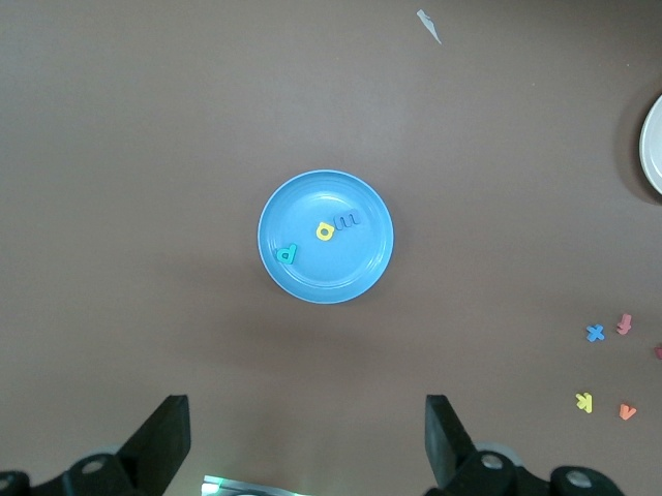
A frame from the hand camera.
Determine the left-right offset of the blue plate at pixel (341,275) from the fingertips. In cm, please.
right: 2.1cm

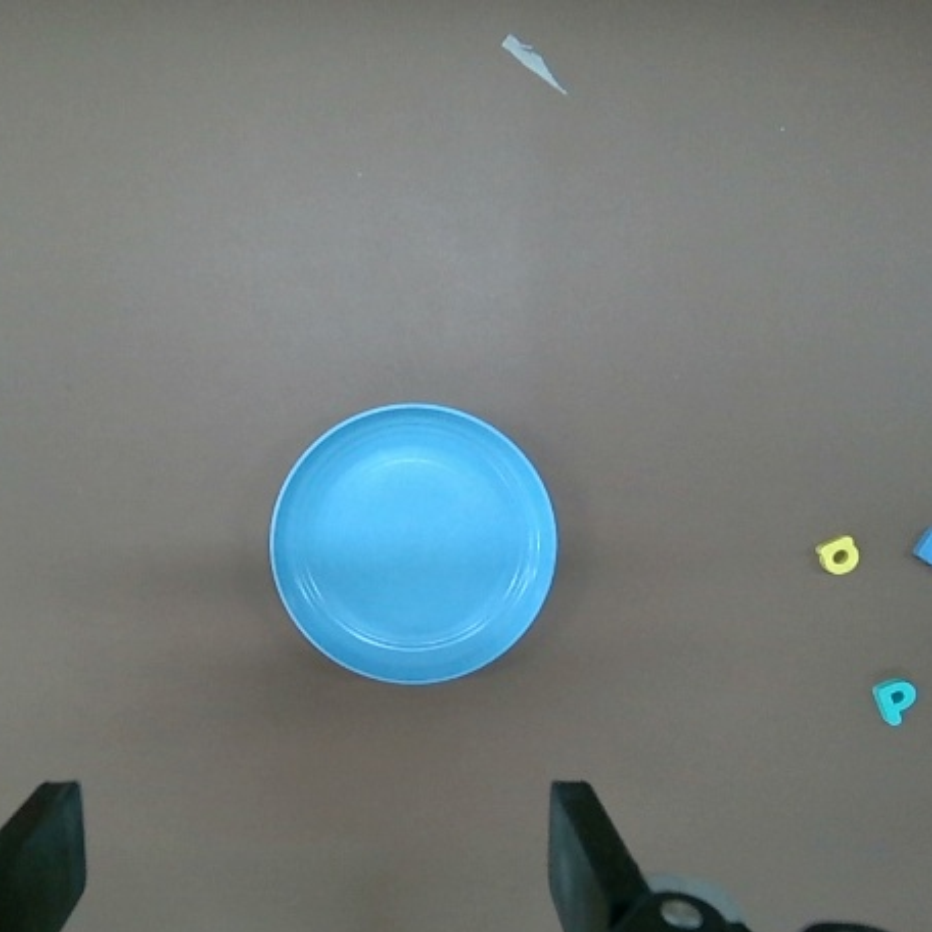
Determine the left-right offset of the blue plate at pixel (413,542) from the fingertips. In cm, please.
right: 4.2cm

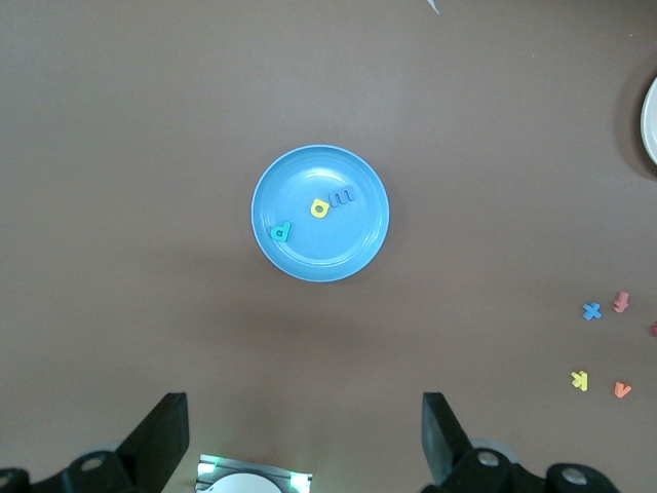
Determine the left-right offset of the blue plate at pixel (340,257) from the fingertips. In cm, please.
right: 2.2cm

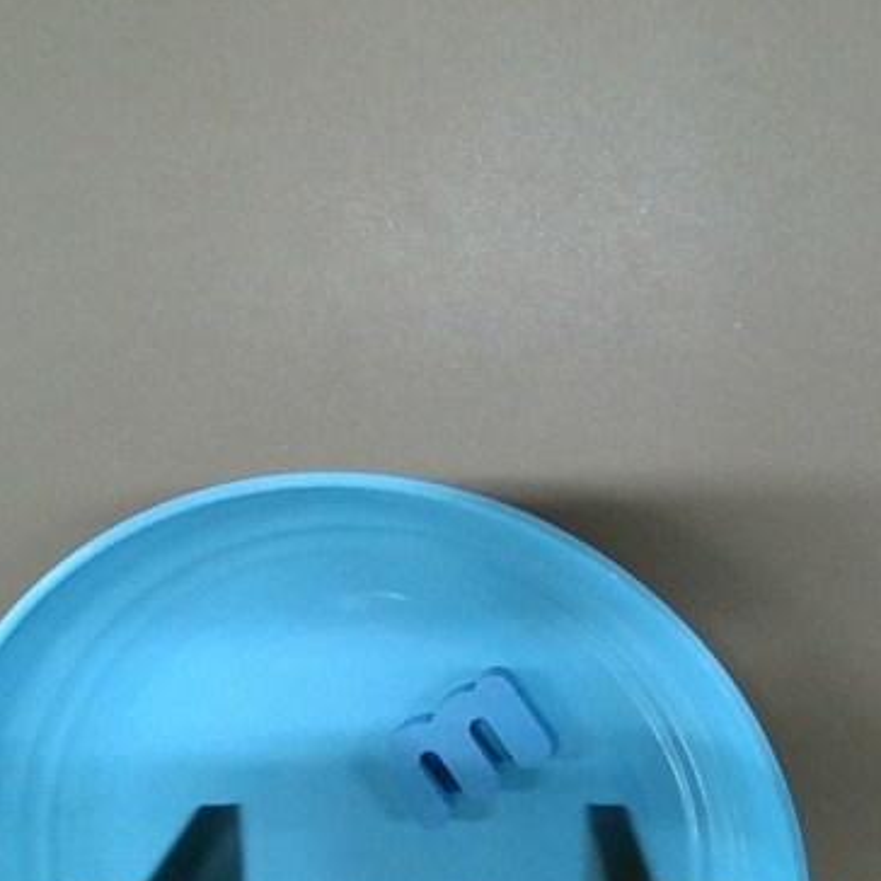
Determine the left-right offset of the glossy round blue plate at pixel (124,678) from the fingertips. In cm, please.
left: 6.9cm

